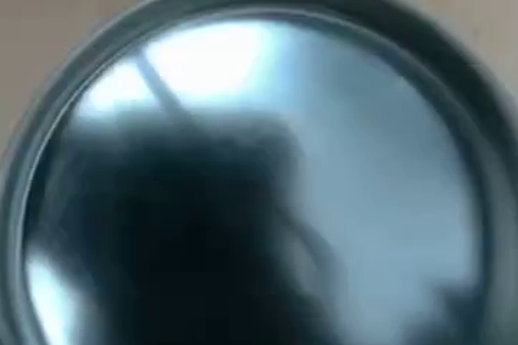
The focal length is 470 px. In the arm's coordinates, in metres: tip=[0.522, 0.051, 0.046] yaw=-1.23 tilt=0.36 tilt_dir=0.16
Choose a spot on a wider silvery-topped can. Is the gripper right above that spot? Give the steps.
Wider silvery-topped can: at (268, 253)
Where the gripper would land: (248, 314)
Gap right in the picture ≈ -0.005 m (measured parallel to the ground, though from here the point appears right of the landing spot)
Gap up in the picture ≈ 0.017 m
Picture right, in the arm's axes = (cos(yaw), sin(yaw)) = (cos(-1.23), sin(-1.23)) = (0.334, -0.942)
Picture up, in the arm's axes = (-sin(yaw), cos(yaw)) = (0.942, 0.334)
Move = gap right · picture right + gap up · picture up = -0.005 · (0.334, -0.942) + 0.017 · (0.942, 0.334) = (0.014, 0.010) m
Target = tip + move = (0.522, 0.051) + (0.014, 0.010) = (0.536, 0.061) m
Distance to move = √(0.014² + 0.010²) = 0.017 m
Lined up (within 0.02 m)? 0.017 < 0.02, so yes
